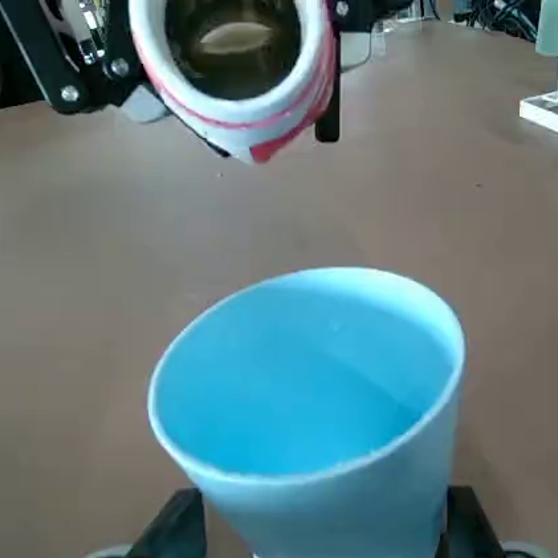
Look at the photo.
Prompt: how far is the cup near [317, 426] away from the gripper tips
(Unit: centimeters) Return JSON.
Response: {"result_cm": 2.5}

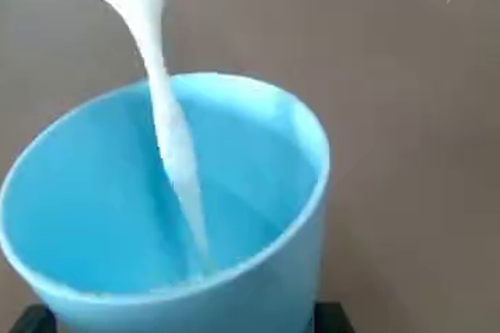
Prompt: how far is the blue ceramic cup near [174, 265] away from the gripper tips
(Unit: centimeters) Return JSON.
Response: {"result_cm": 2.5}

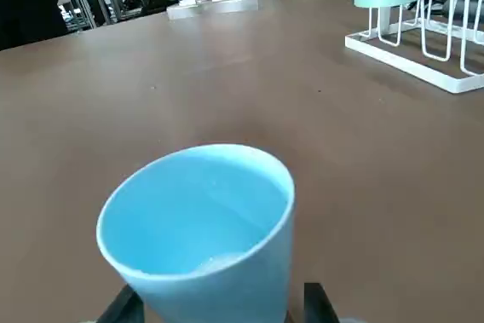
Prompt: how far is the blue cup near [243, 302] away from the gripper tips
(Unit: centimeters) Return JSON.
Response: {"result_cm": 4.0}

